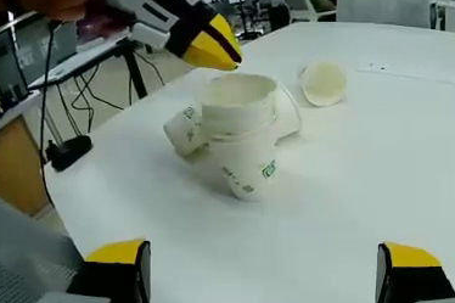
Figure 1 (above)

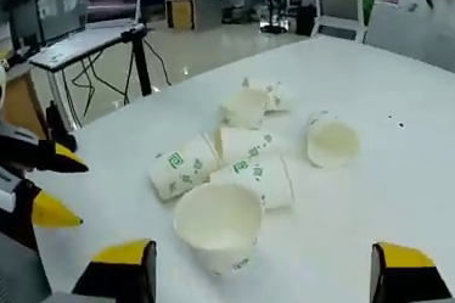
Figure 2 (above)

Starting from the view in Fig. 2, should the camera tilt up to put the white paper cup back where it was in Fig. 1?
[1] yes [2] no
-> 2
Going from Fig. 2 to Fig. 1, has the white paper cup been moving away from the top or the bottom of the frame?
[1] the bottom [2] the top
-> 1
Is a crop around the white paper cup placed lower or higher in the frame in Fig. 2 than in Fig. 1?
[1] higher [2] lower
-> 2
